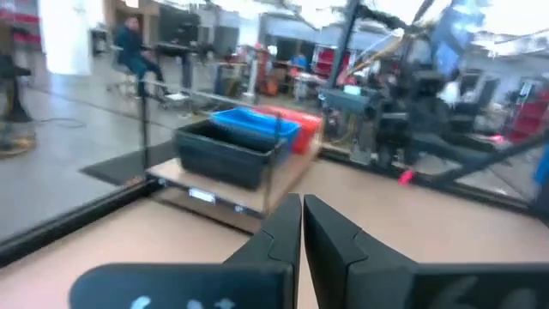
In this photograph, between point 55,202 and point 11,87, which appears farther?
point 11,87

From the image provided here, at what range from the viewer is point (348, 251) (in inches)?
2.43

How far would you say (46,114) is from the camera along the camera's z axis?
283.9cm

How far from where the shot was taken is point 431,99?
1.893 feet

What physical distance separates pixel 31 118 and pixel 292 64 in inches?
116.29

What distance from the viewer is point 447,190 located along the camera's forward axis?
2.109ft

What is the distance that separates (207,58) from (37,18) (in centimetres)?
223.3

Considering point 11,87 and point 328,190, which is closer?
point 328,190

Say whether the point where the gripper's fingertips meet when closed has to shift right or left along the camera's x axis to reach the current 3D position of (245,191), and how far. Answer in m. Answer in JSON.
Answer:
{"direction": "left", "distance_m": 0.058}

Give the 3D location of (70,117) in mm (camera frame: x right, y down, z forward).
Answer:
(-2158, -419, 2874)

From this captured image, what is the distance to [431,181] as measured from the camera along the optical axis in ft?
2.209

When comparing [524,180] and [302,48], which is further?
[302,48]

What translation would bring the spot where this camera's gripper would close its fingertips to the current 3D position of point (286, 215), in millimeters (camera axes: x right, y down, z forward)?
(-7, -2, -25)

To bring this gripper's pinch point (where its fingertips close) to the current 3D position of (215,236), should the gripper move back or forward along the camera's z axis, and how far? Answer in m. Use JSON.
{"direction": "forward", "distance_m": 0.267}

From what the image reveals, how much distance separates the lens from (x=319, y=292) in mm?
81

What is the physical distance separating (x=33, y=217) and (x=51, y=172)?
0.529m

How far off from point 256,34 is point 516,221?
3.758 m

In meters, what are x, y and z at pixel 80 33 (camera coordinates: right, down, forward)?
(-2.702, -1.704, 3.769)

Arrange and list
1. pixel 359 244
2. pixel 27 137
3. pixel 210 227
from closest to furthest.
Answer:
pixel 359 244 < pixel 210 227 < pixel 27 137

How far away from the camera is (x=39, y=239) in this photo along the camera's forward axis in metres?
0.312

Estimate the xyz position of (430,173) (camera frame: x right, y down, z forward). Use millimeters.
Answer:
(387, 42, 698)

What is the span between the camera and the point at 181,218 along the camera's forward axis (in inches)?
15.77

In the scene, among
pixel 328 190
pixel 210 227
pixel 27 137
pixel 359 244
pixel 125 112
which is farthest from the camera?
pixel 125 112

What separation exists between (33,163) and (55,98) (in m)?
1.830

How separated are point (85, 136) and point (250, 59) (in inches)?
86.27

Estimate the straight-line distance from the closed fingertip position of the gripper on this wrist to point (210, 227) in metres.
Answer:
0.312

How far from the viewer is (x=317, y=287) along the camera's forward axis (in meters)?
0.081
